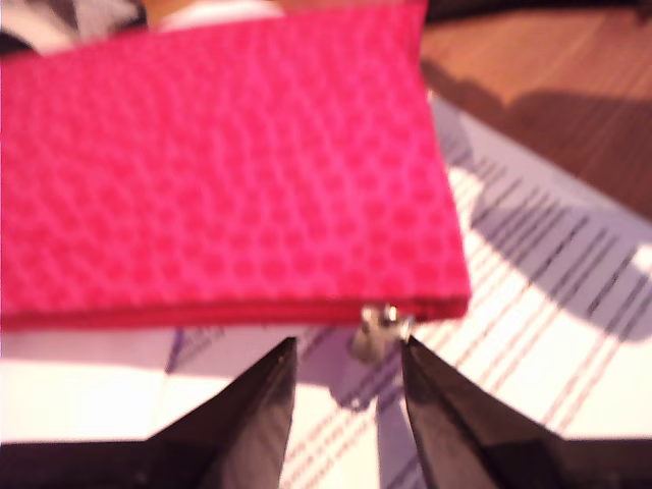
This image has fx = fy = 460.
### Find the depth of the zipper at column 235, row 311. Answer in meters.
approximately 0.12 m

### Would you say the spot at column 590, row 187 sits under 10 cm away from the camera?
no

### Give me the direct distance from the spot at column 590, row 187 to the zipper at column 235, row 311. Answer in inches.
approximately 6 in

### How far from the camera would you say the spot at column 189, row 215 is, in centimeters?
approximately 13 cm

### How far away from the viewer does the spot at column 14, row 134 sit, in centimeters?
approximately 15 cm

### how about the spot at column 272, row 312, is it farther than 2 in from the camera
yes

